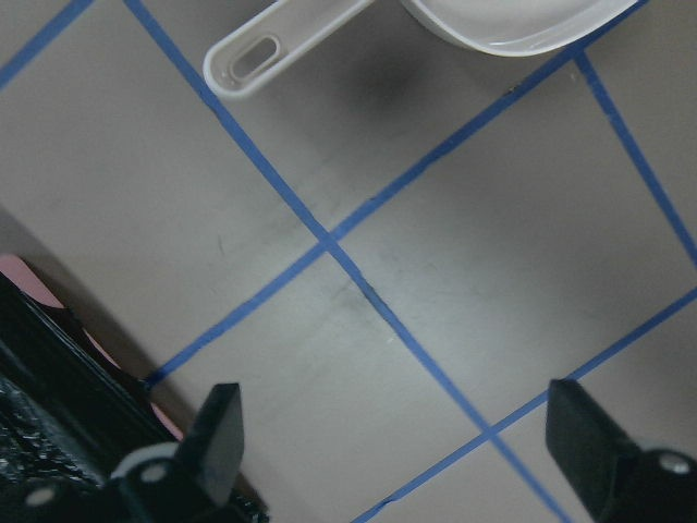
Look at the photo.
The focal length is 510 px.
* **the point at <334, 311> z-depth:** 429 mm
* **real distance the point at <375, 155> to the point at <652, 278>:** 264 mm
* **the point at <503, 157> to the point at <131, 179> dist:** 288 mm
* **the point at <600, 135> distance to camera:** 401 mm
